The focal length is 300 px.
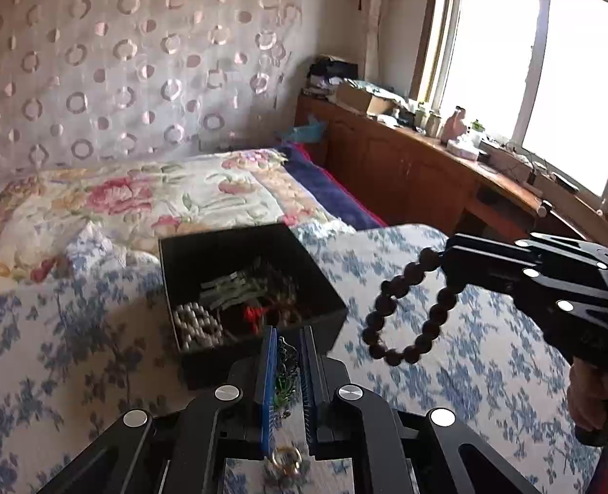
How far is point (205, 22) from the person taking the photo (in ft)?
4.688

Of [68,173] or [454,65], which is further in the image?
[454,65]

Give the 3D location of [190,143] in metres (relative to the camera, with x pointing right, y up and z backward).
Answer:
(-0.790, 0.735, -1.897)

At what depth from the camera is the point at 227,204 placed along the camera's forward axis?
0.996 m

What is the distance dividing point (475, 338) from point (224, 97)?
2.040 m

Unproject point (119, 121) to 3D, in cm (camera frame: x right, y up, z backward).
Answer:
(-117.0, 83.0, -151.8)

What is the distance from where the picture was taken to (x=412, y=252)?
406 millimetres

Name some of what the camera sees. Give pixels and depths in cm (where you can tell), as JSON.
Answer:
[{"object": "blue floral quilt", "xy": [457, 391], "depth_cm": 23.0}, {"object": "rose-patterned cover", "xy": [153, 198], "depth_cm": 94.3}, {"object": "green pendant", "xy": [288, 379]}, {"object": "black open box", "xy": [211, 367], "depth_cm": 18.2}, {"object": "cluttered wooden cabinet", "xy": [410, 159], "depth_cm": 144.2}, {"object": "gold ring", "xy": [285, 459]}]

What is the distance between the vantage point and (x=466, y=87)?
1524 millimetres

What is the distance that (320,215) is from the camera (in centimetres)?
102.9

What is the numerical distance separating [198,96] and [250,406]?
2081mm

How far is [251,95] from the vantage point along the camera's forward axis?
6.204ft

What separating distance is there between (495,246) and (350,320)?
172 millimetres

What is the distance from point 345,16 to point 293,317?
248.4 centimetres

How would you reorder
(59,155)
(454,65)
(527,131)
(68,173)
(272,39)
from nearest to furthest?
(68,173), (527,131), (59,155), (454,65), (272,39)

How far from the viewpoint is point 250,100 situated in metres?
1.909

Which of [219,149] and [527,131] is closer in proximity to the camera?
[527,131]

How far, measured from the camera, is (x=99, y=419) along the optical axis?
0.498 ft
